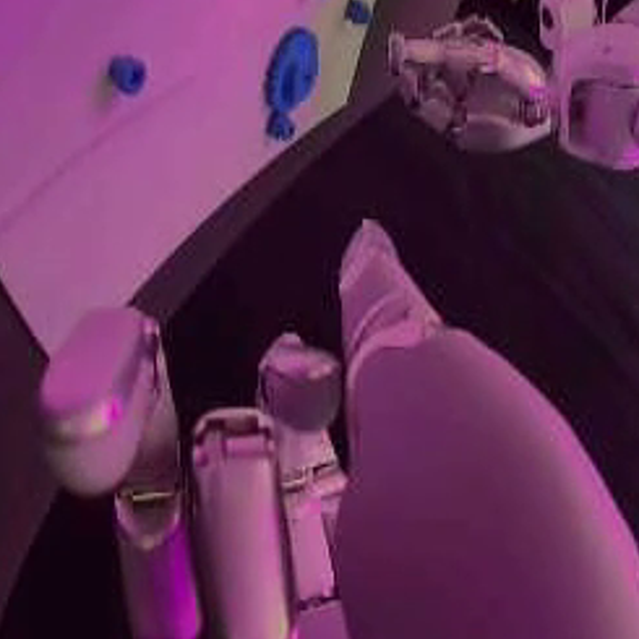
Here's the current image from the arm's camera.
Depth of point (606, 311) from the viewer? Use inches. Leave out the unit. 38.0
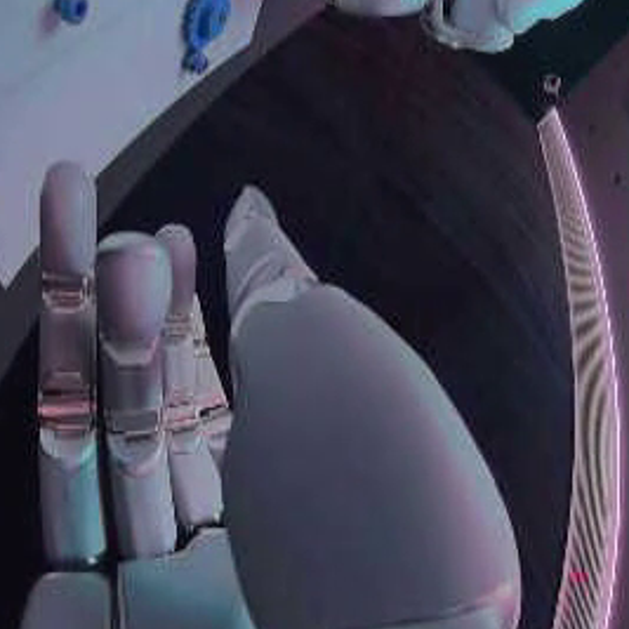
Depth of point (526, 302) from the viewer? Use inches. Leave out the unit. 49.0
